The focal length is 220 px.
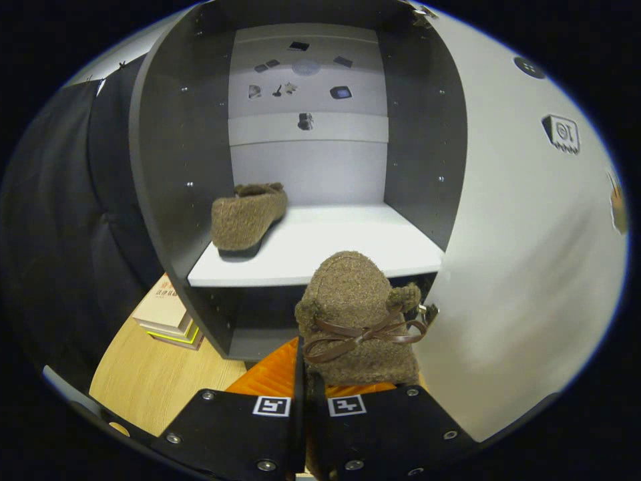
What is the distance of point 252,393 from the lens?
2.76 inches

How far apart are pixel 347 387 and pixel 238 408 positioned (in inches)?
2.05

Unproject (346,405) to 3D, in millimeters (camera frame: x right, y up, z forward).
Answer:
(11, -69, 57)

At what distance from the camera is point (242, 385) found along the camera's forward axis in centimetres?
7.7

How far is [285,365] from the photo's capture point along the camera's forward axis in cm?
10.1

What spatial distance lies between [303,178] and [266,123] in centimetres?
13.1

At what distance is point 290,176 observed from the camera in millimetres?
365

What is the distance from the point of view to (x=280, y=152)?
343mm

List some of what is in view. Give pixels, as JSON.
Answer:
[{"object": "pale wooden worktop", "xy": [155, 381]}, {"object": "white shelf", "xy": [334, 247]}, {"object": "dark grey shoe cabinet", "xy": [167, 167]}]

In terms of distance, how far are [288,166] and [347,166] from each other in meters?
0.103

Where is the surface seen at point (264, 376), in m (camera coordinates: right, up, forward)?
(-0.027, -0.079, 0.088)

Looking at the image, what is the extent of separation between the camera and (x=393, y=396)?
0.060 m

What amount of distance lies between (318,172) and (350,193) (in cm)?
7.2

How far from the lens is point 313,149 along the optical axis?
1.136 ft

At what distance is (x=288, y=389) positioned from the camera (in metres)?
0.077
